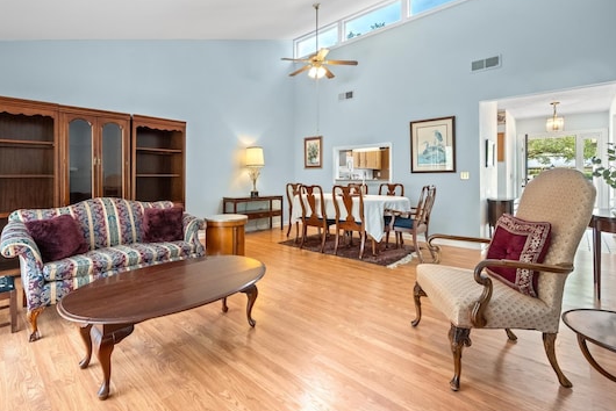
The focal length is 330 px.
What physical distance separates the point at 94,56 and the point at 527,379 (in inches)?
224

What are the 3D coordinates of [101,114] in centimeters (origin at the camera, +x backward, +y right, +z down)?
(-384, -252, -112)

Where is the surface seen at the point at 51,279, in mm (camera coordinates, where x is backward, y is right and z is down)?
(-2409, -1945, 557)

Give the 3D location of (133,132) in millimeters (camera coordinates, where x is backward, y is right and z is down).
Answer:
(-4221, -2340, -973)

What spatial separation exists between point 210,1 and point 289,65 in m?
3.25

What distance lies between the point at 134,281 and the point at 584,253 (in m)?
5.63

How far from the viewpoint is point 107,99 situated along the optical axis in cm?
449

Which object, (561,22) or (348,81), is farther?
(348,81)

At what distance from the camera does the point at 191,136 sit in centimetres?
559

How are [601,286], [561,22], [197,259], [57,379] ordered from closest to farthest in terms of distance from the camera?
[57,379], [197,259], [601,286], [561,22]

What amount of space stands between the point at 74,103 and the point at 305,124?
4.36 metres

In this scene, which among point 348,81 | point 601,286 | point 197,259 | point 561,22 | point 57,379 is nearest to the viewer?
point 57,379

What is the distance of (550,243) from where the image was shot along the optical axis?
1.91m

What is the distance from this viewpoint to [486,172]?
5.39m

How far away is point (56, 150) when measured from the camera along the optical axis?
11.5 feet

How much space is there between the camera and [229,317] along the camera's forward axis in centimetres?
265

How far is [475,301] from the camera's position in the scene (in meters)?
1.81

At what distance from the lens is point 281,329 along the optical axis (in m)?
2.46

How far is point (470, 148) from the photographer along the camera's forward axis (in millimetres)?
5114

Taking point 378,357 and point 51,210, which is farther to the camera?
point 51,210

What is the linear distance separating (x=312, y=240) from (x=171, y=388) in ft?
13.0

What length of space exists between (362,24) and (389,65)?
43.4 inches
